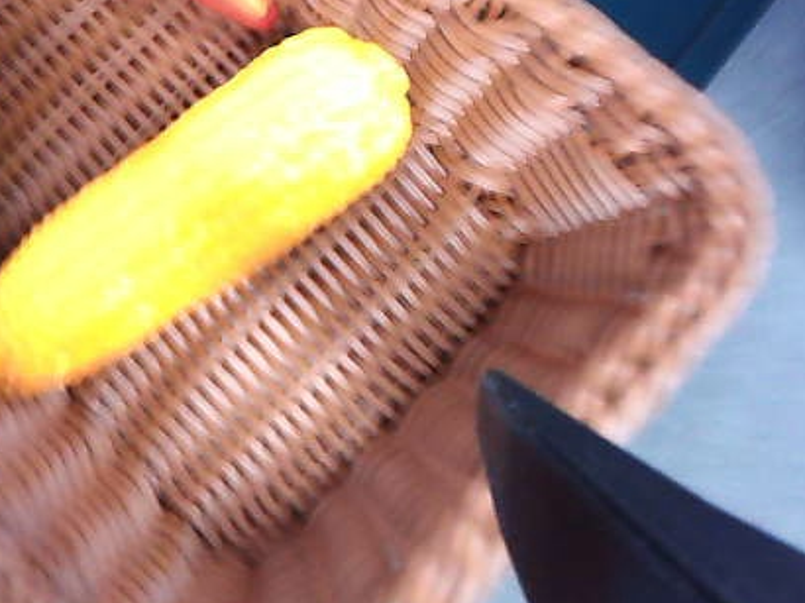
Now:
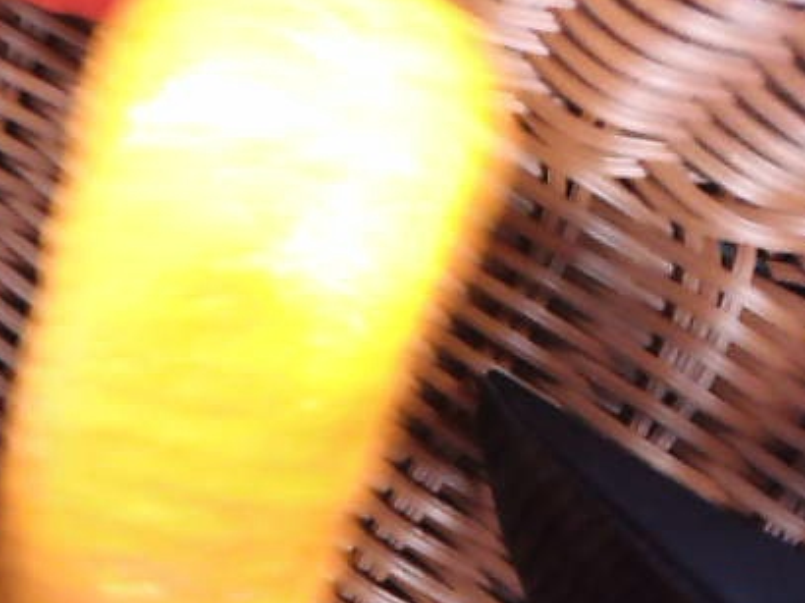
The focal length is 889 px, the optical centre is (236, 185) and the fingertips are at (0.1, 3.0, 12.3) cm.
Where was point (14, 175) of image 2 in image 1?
[140, 73]
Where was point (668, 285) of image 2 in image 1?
[437, 198]
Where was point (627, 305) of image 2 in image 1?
[419, 204]
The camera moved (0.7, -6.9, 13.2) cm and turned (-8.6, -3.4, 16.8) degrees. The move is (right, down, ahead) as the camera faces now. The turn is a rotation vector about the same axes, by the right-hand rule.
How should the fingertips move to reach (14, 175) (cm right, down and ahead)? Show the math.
Same point in image 1: (140, 73)
Lens distortion: small
With the camera's turn undone = (140, 73) rotated by (8.6, 3.4, -16.8) degrees = (142, -37)
Shift in y = -37 - 175 = -212 px
Pixels from centre = -37 - 185 = -222 px
Depth = (focal length * move down - pixels from centre * move ahead) / shift = (889 * (-6.9) - (-222) * 13.2) / (-212) = (-6134.1 - (-2930.4)) / (-212) = -3203.7 / (-212) = 15.1 cm
Right of the camera = (x - centre x) * depth / focal length = (14 - 236) * 15.1 / 889 = -3.8 cm
Down from the camera = (y - centre y) * depth / focal length = (175 - 185) * 15.1 / 889 = -0.2 cm
Offset = (right, down, depth) - fingertips = (-3.8, -0.2, 15.1) - (0.1, 3.0, 12.3) = (-3.9, -3.2, 2.8) cm
Would closing now pinch that exact spot? no
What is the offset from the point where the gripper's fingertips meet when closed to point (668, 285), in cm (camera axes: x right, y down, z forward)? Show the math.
Same point in image 1: (437, 198)
Lens distortion: small
With the camera's turn undone = (437, 198) rotated by (8.6, 3.4, -16.8) degrees = (471, -4)
Shift in y = -4 - 285 = -289 px
Pixels from centre = -4 - 185 = -189 px
Depth = (focal length * move down - pixels from centre * move ahead) / shift = (889 * (-6.9) - (-189) * 13.2) / (-289) = (-6134.1 - (-2494.8)) / (-289) = -3639.3 / (-289) = 12.6 cm
Right of the camera = (x - centre x) * depth / focal length = (668 - 236) * 12.6 / 889 = 6.1 cm
Down from the camera = (y - centre y) * depth / focal length = (285 - 185) * 12.6 / 889 = 1.4 cm
Offset = (right, down, depth) - fingertips = (6.1, 1.4, 12.6) - (0.1, 3.0, 12.3) = (6.0, -1.6, 0.3) cm
Would closing now pinch that exact spot? no
